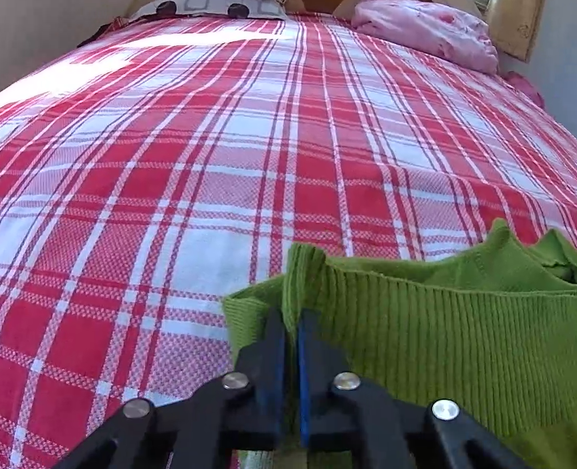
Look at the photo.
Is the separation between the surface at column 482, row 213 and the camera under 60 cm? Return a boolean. true
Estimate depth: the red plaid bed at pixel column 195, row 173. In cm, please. 22.5 cm
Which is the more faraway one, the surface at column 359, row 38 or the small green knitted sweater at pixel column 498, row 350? the surface at column 359, row 38
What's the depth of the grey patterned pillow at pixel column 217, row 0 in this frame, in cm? 91.4 cm
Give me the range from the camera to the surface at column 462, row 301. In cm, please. 13.2 cm
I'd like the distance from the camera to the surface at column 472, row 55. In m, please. 0.852 m
